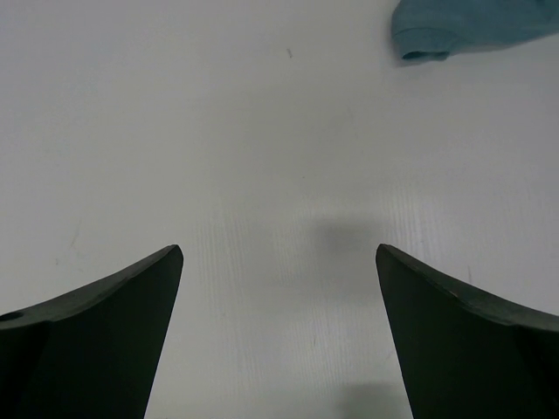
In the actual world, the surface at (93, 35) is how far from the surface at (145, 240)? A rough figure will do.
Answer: Around 29 centimeters.
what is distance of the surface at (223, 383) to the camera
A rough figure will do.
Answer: Around 39 centimeters.
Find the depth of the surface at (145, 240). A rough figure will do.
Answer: Around 42 centimeters.
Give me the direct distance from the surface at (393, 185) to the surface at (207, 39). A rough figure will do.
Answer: Around 29 centimeters.
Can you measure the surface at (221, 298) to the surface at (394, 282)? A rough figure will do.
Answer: Around 30 centimeters.
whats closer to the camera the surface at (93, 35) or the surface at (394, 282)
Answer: The surface at (394, 282).
